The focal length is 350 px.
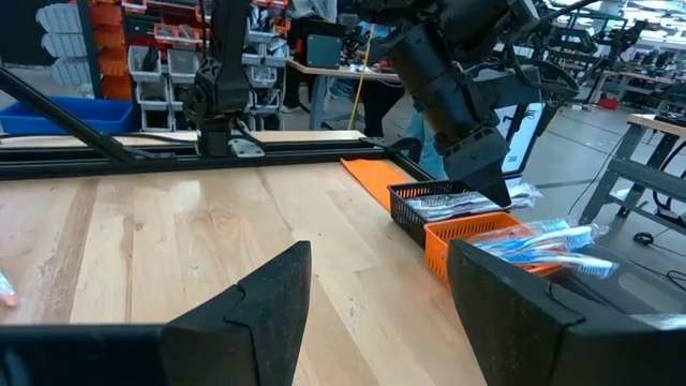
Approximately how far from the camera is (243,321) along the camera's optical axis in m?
0.058

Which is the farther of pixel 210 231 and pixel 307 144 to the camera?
pixel 307 144

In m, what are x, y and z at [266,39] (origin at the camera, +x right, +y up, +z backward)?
(-0.452, 0.900, -2.004)

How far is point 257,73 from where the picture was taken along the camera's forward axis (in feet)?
6.859

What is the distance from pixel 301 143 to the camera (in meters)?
0.732

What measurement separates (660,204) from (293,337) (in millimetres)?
3276

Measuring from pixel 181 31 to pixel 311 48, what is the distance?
724 mm

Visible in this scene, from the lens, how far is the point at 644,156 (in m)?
2.359

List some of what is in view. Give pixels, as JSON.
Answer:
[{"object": "black mesh bin", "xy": [430, 204]}]

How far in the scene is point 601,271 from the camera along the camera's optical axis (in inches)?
14.85

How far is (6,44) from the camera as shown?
10.159 feet

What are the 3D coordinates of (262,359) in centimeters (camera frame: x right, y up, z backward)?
(-1.5, -3.0, -6.3)

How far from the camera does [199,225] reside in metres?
0.457

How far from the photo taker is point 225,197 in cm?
52.5

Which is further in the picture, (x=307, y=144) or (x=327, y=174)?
(x=307, y=144)

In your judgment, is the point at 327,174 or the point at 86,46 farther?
the point at 86,46

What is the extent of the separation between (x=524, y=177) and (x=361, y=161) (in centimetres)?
289.6

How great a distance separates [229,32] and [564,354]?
551 mm
